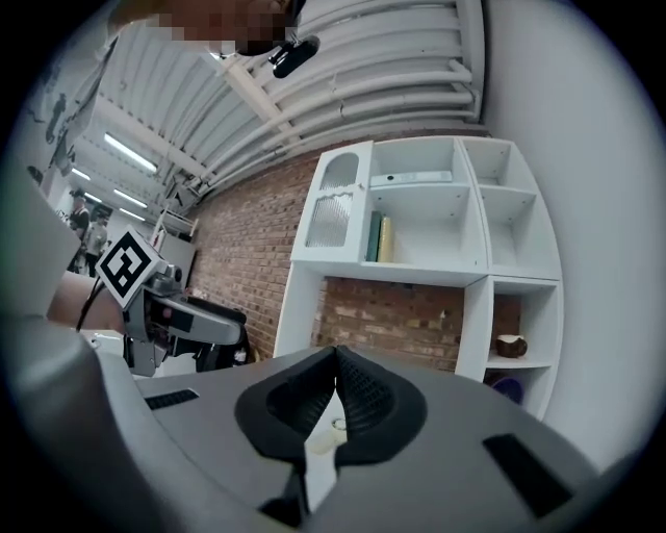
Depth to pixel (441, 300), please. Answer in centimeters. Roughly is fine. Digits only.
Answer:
67
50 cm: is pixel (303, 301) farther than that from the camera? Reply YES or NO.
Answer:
YES
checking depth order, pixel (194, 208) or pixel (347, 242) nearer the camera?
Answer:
pixel (347, 242)
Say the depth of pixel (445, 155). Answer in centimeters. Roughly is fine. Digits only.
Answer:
63
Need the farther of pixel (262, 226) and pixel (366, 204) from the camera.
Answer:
pixel (262, 226)
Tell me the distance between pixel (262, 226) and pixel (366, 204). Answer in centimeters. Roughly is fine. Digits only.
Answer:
118
